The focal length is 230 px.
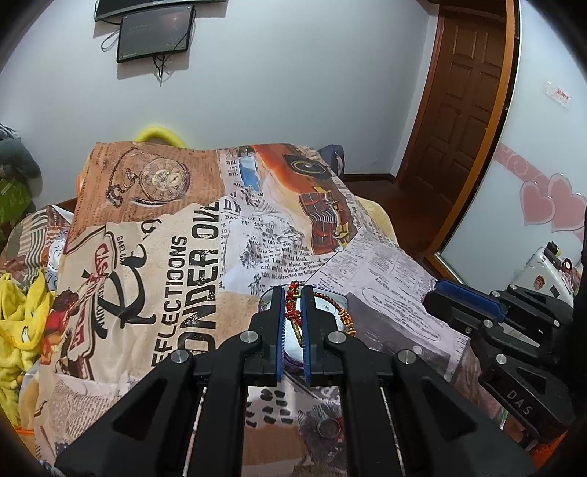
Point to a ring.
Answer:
[328,428]

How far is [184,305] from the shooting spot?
22.9cm

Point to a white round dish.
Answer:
(330, 308)

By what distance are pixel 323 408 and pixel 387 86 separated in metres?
2.010

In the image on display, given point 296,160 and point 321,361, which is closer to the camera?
point 321,361

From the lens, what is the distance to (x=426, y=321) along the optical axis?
0.842 feet

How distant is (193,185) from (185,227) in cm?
21.9

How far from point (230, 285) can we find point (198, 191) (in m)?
0.316

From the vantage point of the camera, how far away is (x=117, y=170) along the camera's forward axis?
406 mm

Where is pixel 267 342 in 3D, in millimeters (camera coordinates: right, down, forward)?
(-10, 40, 79)

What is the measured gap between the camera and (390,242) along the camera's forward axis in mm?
439

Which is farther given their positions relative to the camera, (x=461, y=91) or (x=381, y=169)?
(x=381, y=169)

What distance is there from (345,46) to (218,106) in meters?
0.946

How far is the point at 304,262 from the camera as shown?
1.110 feet

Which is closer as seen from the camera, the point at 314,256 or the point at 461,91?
the point at 314,256

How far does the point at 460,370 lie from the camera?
187 millimetres

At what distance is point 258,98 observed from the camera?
116.7 centimetres

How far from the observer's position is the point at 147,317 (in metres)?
0.201

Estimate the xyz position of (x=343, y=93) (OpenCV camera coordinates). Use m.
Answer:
(0.354, -1.018, 1.354)
